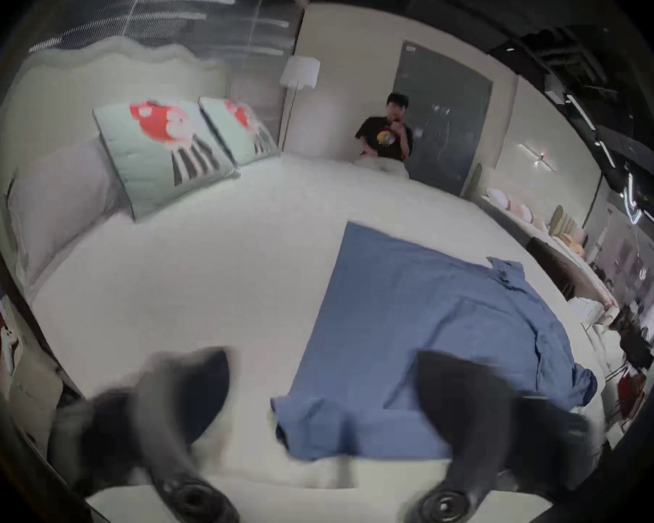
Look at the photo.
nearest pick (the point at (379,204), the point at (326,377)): The point at (326,377).
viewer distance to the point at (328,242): 40.7 centimetres.
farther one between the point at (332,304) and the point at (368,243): The point at (368,243).
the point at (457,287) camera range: 36.2 centimetres.
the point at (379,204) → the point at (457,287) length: 40.4 centimetres.
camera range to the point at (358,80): 197.8 centimetres.
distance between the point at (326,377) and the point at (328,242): 26.5 centimetres.
